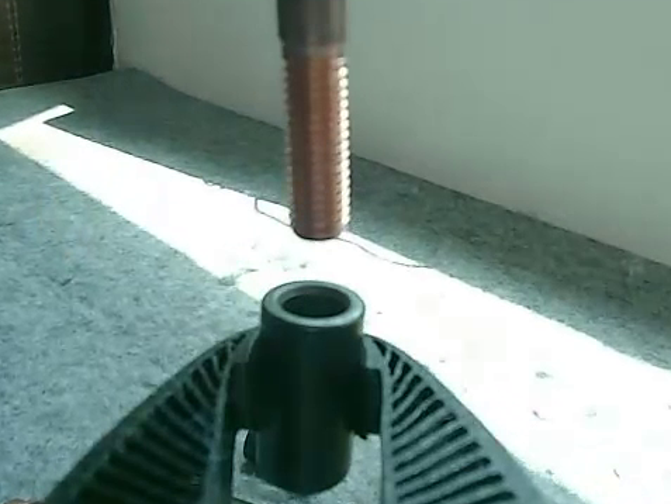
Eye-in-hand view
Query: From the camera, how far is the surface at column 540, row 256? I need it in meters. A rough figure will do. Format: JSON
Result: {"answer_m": 0.45}
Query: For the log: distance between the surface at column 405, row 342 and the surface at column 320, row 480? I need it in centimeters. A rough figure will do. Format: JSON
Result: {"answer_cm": 24}
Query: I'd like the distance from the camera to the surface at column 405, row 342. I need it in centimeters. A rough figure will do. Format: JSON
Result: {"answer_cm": 36}
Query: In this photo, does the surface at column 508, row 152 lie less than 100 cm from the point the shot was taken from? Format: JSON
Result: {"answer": true}
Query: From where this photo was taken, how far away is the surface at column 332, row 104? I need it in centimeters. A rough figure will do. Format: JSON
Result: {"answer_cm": 9}
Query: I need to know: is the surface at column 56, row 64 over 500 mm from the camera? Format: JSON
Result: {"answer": true}
